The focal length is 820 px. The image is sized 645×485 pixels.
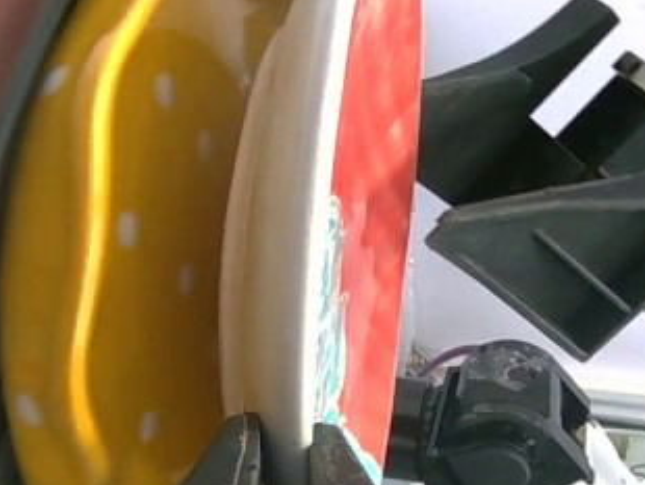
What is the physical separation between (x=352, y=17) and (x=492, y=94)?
20.4 centimetres

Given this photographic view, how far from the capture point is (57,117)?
0.459ft

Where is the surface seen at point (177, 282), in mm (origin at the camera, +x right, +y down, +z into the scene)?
(-36, 10, 200)

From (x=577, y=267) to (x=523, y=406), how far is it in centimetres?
17.7

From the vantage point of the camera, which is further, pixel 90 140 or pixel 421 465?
pixel 421 465

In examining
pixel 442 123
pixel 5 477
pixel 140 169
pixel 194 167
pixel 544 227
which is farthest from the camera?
pixel 442 123

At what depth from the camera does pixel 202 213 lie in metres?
0.214

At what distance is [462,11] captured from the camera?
0.617 m

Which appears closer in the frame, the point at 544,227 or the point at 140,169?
the point at 140,169

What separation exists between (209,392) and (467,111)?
0.554 ft

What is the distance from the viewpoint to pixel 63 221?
134 mm

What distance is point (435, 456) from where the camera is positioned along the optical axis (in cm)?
43.9

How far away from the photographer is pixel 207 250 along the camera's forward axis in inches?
8.49

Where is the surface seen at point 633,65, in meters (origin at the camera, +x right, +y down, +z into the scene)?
(0.124, -0.070, 0.338)

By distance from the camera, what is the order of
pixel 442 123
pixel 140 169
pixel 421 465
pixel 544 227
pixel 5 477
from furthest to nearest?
pixel 421 465, pixel 442 123, pixel 544 227, pixel 140 169, pixel 5 477

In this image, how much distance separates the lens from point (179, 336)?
0.661 feet

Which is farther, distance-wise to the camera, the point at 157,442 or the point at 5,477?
the point at 157,442

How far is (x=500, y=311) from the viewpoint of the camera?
30.99 inches

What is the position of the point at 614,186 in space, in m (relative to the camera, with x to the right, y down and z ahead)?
(0.094, -0.018, 0.270)

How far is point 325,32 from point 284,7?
0.119 metres

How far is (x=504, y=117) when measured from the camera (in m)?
0.339

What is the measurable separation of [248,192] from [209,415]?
0.087 m
